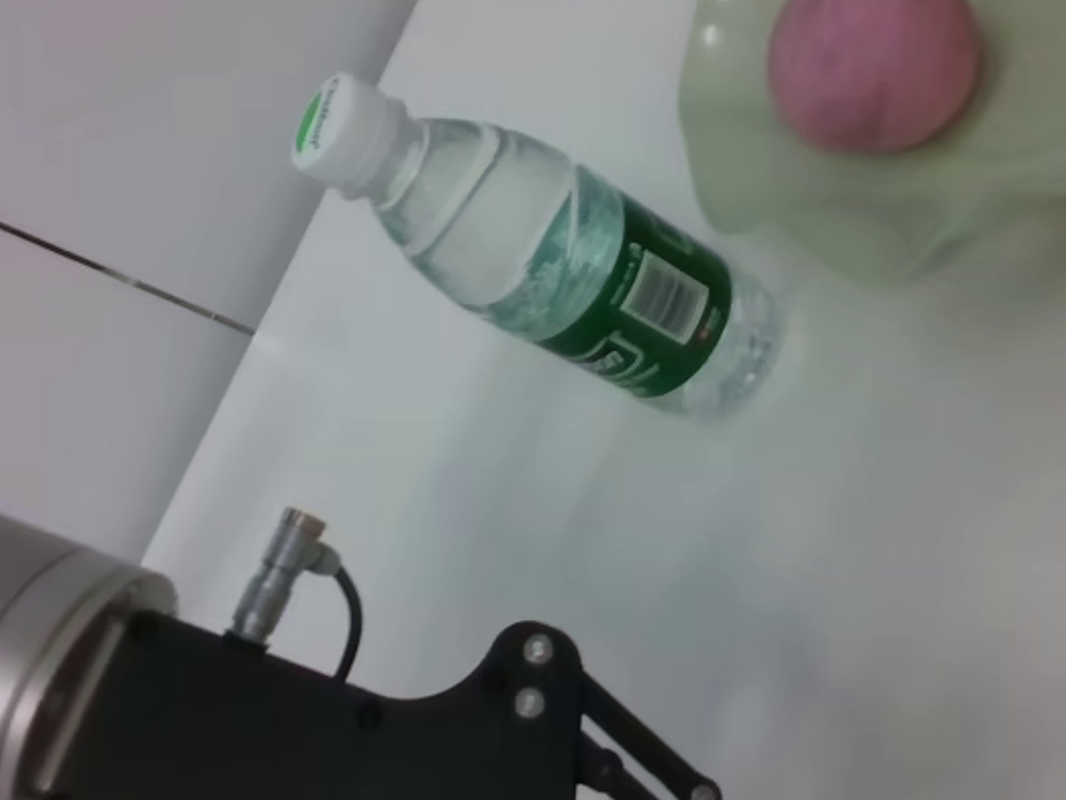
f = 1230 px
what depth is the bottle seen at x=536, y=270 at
Approx. 38 cm
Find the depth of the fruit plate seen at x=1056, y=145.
Approx. 38 cm
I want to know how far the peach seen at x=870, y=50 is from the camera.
Approx. 38 cm
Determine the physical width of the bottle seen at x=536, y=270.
Approx. 6 cm
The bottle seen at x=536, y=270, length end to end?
Approx. 18 cm
